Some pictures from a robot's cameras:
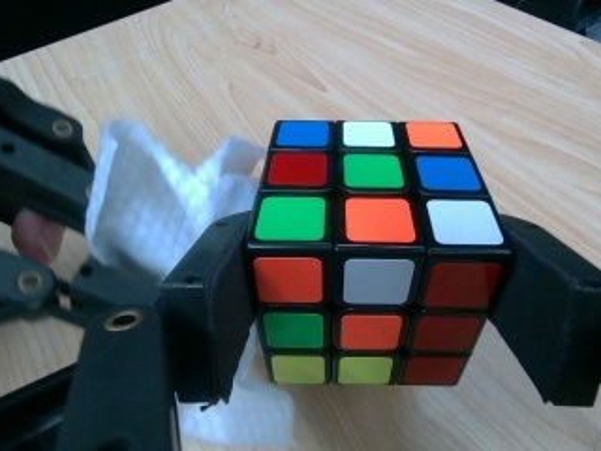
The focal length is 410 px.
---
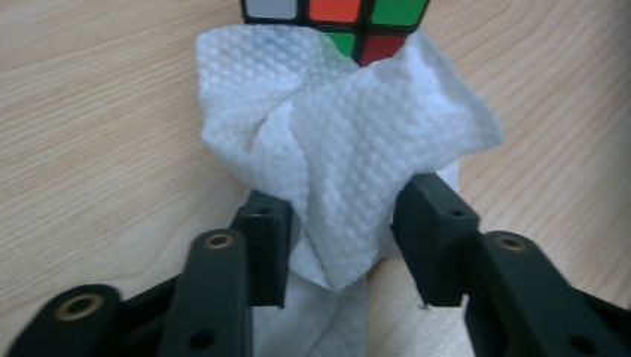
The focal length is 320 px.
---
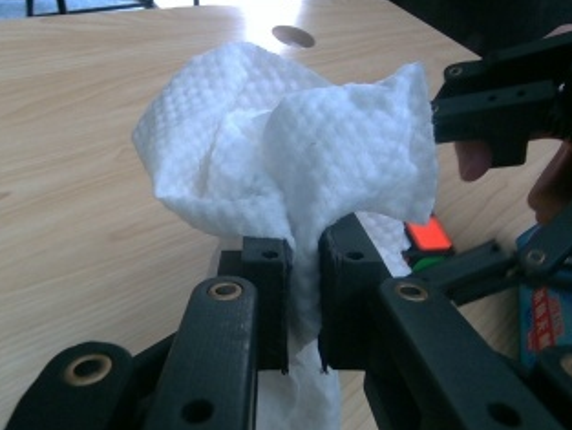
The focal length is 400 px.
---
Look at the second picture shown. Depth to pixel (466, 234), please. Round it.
Pixel (466, 234) has a depth from the camera of 0.07 m.

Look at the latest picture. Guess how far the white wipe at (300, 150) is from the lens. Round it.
The white wipe at (300, 150) has a depth from the camera of 0.09 m.

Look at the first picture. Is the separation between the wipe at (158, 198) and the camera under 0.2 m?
yep

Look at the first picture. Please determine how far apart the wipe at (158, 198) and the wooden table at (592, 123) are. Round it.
distance from the wipe at (158, 198) to the wooden table at (592, 123) is roughly 0.27 m

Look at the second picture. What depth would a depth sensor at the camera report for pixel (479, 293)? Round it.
The picture puts pixel (479, 293) at a depth of 0.07 m.

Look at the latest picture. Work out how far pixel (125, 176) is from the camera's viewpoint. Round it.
From the look of it, pixel (125, 176) is 0.24 m from the camera.

